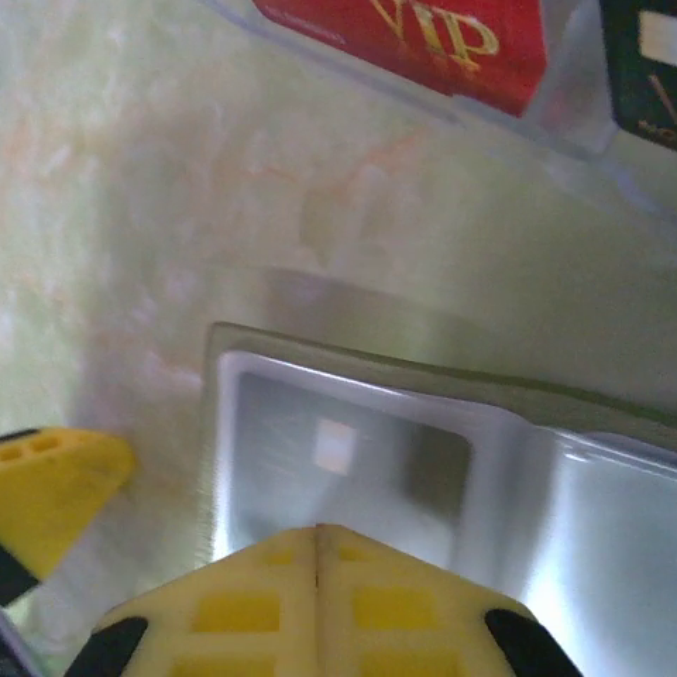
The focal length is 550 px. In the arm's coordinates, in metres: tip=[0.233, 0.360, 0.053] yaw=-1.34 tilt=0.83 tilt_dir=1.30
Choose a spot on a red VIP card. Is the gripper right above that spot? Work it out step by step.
Red VIP card: pixel (478, 50)
Going straight down, the gripper lands at: (404, 510)
Offset right in the picture ≈ 0.020 m
Offset up in the picture ≈ 0.083 m
Picture right, in the arm's axes = (cos(yaw), sin(yaw)) = (cos(-1.34), sin(-1.34)) = (0.229, -0.973)
Picture up, in the arm's axes = (-sin(yaw), cos(yaw)) = (0.973, 0.229)
Move = offset right × picture right + offset up × picture up = 0.020 × (0.229, -0.973) + 0.083 × (0.973, 0.229) = (0.085, 0.000) m
Goal = tip + move = (0.233, 0.360) + (0.085, 0.000) = (0.318, 0.360) m
Distance to move = √(0.085² + 0.000²) = 0.085 m
Lined up (within 0.02 m)? 0.085 ≥ 0.02, so no
